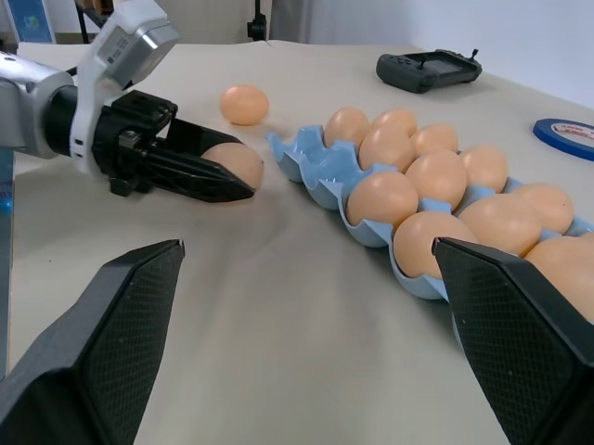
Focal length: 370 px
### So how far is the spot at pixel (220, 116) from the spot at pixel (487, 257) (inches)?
approximately 14.6 in

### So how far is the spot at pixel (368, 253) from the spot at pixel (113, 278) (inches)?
approximately 7.6 in

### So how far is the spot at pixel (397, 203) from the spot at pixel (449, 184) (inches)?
approximately 2.0 in

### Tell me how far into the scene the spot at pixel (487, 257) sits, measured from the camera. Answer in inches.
approximately 3.1 in

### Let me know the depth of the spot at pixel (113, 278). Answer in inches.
approximately 2.8 in

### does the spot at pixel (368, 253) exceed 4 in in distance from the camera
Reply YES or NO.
YES

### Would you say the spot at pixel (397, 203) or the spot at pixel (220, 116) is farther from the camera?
the spot at pixel (220, 116)

